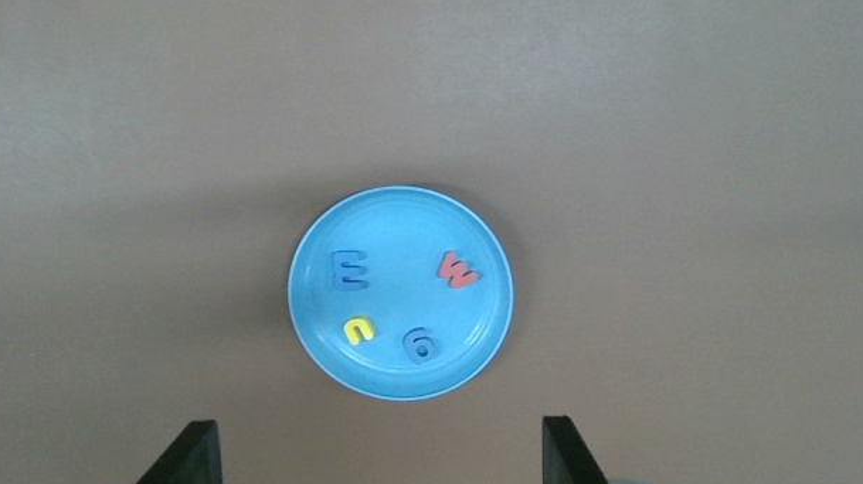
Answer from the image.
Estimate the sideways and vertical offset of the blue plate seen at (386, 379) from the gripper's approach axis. Left: 1.6 cm and down: 12.3 cm.
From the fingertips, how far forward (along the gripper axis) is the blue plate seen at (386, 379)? 33.4 cm.
